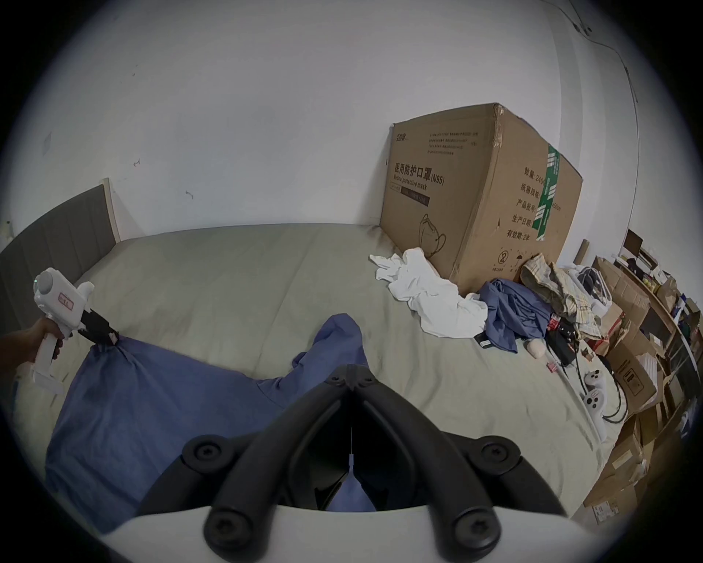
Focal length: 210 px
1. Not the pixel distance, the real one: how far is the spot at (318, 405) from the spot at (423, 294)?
Estimated: 419 millimetres.
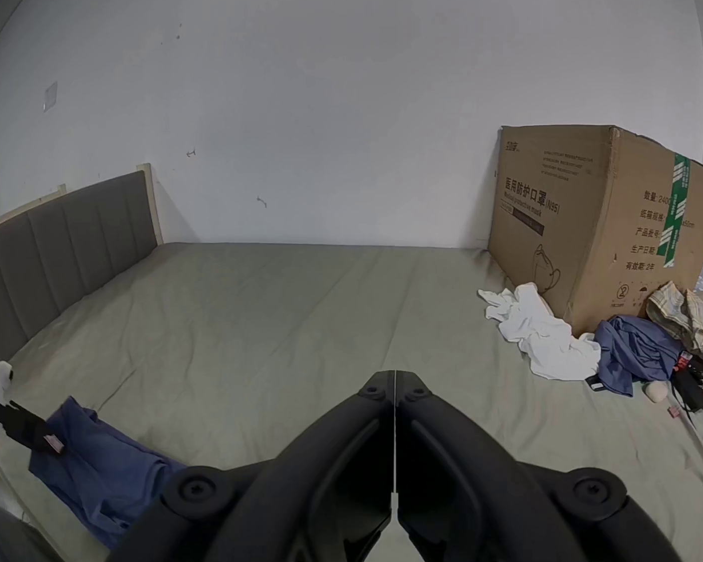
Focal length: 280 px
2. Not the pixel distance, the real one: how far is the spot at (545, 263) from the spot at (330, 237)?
Estimated: 794 millimetres.
